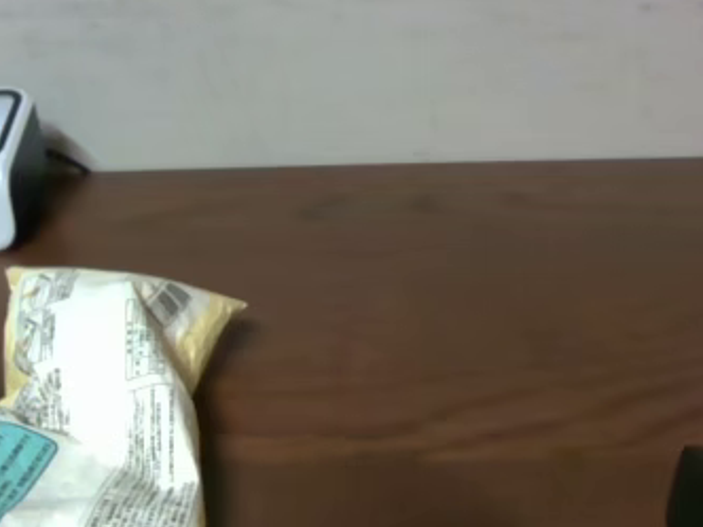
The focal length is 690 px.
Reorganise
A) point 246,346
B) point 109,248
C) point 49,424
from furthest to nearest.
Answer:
1. point 109,248
2. point 246,346
3. point 49,424

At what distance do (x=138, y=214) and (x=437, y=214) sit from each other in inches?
9.11

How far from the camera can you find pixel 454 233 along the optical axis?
0.50m

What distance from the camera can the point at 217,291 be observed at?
1.432ft

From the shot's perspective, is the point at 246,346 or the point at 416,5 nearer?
the point at 246,346

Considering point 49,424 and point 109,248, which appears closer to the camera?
point 49,424

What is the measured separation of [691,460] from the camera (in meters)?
0.09

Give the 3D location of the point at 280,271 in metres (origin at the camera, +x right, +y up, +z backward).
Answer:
(-0.048, -0.006, -0.457)

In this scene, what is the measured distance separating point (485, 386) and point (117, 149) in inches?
15.65

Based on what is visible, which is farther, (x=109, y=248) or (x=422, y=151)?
(x=422, y=151)

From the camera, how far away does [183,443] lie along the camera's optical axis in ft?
0.88

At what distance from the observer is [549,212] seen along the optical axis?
53.2 cm

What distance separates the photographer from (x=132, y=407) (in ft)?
0.92

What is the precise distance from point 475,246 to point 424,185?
0.11 metres

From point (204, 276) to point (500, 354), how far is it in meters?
0.20

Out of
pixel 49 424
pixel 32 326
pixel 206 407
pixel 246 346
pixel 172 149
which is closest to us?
pixel 49 424

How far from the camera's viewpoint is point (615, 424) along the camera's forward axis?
33.7 centimetres

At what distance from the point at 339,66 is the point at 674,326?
32.4 centimetres

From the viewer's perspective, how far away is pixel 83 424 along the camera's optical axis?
0.28 m

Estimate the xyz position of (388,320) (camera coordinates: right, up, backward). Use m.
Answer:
(0.021, -0.034, -0.410)

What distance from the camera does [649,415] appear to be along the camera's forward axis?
0.34 metres

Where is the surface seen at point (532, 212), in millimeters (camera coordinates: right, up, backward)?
(136, 38, -532)

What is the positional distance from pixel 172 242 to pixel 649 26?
418 mm
